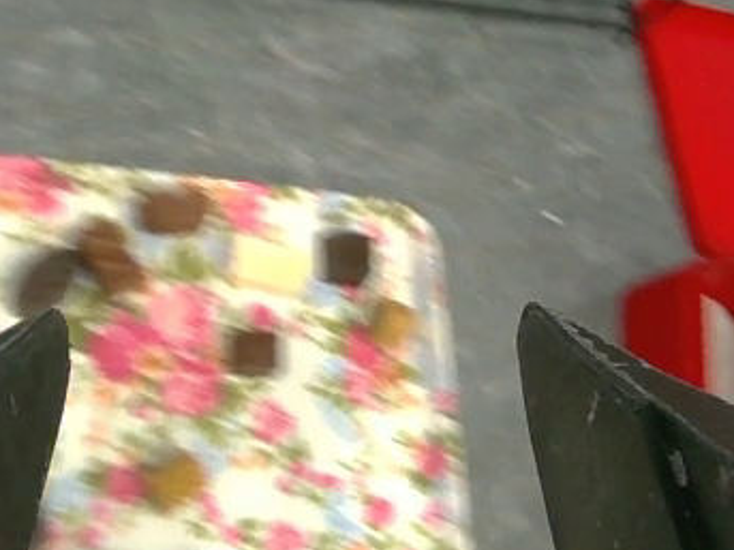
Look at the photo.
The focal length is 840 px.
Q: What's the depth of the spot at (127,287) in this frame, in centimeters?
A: 37.0
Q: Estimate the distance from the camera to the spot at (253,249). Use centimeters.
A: 40.4
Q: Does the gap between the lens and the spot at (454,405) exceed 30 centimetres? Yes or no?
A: Yes
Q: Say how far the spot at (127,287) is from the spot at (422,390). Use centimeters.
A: 15.6
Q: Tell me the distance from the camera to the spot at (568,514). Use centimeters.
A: 12.8
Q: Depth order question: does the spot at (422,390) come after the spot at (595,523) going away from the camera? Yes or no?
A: Yes
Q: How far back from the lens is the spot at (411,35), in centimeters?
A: 50.7
